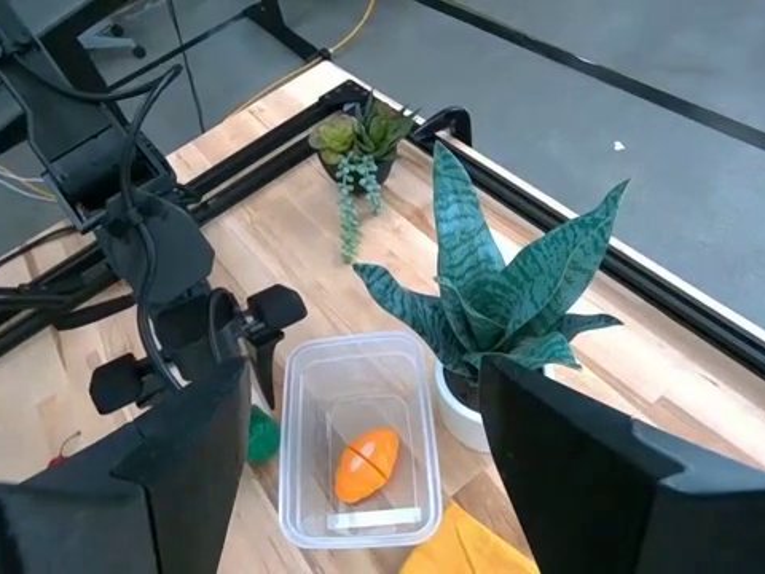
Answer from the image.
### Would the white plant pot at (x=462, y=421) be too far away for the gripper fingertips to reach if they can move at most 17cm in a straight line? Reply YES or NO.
YES

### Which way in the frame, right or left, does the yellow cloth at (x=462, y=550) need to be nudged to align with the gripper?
left

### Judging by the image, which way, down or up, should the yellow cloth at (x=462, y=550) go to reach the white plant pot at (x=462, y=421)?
up

